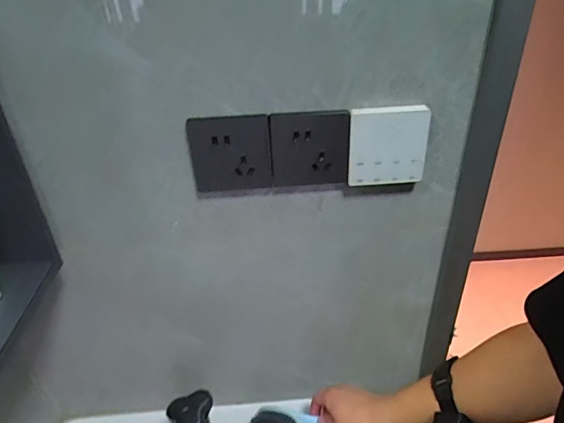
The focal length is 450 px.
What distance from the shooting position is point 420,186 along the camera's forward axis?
1.727ft

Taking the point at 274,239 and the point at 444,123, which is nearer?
the point at 444,123

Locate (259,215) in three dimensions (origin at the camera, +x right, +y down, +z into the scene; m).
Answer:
(-0.027, 0.005, 0.546)

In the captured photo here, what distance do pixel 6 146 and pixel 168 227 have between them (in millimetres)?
182

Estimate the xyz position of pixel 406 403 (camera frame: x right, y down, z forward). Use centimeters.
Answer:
(15.2, 23.3, 53.6)

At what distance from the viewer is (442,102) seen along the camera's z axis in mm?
477

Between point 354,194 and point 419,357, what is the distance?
31.4 cm

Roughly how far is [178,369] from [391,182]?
0.429 m

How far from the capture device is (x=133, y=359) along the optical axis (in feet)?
2.176

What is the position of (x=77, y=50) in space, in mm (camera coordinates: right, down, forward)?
(-188, -149, 423)

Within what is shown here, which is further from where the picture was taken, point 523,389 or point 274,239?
point 274,239

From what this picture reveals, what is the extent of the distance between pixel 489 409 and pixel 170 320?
1.356ft

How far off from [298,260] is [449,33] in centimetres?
32.4

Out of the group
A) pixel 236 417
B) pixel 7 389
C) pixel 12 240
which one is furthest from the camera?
pixel 236 417

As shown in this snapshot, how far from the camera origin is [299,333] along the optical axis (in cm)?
66.6

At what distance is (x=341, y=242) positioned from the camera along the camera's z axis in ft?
1.885

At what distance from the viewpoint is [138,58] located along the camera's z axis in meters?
0.437

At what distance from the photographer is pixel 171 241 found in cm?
55.5

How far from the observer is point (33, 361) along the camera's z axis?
2.079ft

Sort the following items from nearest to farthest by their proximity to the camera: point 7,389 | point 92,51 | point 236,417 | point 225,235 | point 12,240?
point 92,51 → point 12,240 → point 225,235 → point 7,389 → point 236,417

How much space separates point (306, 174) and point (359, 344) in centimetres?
30.8

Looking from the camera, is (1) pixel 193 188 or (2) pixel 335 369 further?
(2) pixel 335 369

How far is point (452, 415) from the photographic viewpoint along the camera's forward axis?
489mm
